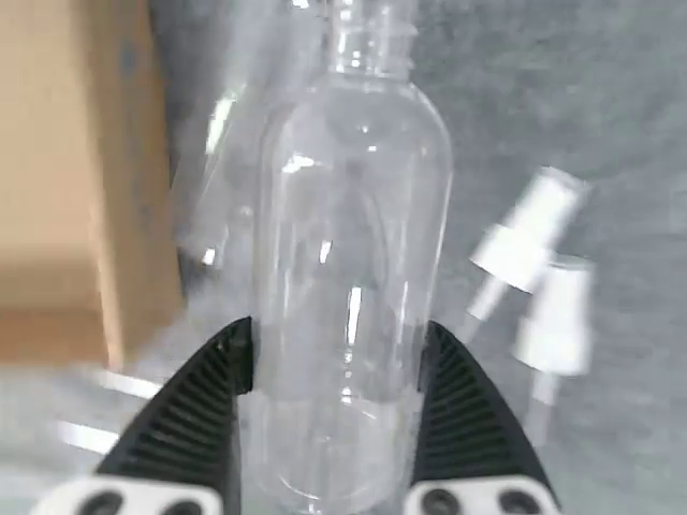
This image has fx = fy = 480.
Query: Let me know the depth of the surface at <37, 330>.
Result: 0.188 m
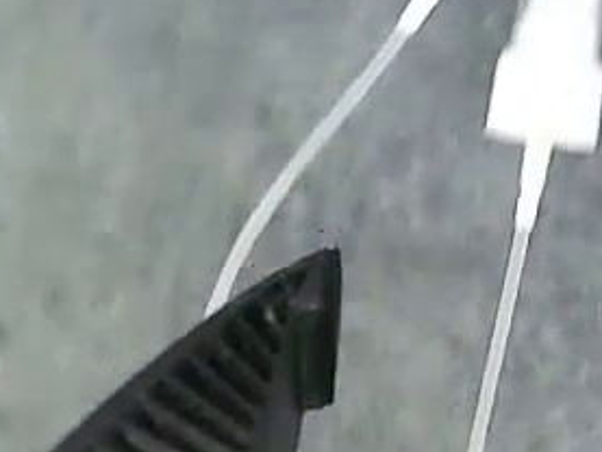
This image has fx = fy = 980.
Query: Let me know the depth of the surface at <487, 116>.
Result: 0.211 m
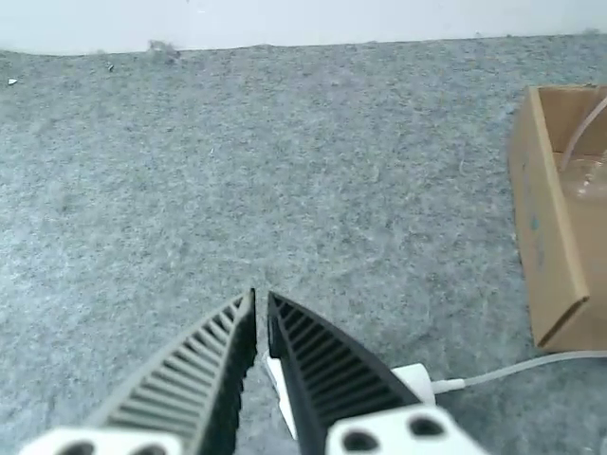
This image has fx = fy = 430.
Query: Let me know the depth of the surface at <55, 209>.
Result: 0.280 m
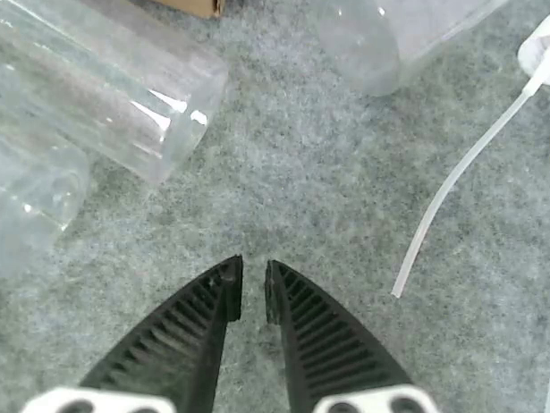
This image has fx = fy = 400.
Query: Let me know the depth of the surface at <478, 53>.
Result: 0.160 m
